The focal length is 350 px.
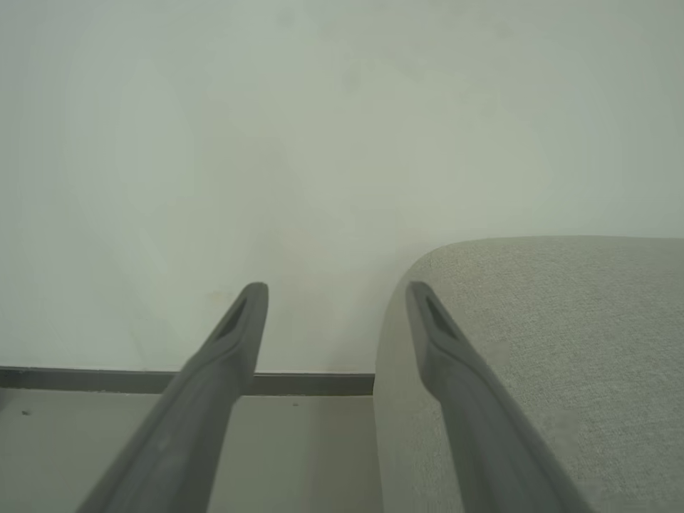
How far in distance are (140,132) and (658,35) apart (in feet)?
1.856

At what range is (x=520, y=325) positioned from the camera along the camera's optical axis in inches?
9.37

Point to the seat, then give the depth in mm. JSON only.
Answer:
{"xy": [605, 355], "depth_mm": 198}

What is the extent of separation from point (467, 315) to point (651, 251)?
0.210 meters

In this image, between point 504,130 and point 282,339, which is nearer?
point 504,130

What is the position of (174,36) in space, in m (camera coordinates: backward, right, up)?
(-0.368, -0.171, 0.224)

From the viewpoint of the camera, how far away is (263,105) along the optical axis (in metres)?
0.393

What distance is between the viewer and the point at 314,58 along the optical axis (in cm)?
37.2

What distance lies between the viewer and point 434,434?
0.727ft

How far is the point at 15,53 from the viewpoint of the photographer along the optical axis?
37.7cm

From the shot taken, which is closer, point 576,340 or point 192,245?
point 576,340

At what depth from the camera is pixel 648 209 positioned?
421mm

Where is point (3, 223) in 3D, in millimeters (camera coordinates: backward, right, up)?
(-464, -457, 45)

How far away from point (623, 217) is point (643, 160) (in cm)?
7.0

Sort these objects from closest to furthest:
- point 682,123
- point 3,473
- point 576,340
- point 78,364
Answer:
point 576,340 → point 682,123 → point 3,473 → point 78,364

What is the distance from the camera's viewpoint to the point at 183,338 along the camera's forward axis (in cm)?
54.4

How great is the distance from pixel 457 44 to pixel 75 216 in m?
0.501

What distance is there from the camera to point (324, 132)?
1.323 feet

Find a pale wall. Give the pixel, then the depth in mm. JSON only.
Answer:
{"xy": [321, 142], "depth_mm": 407}
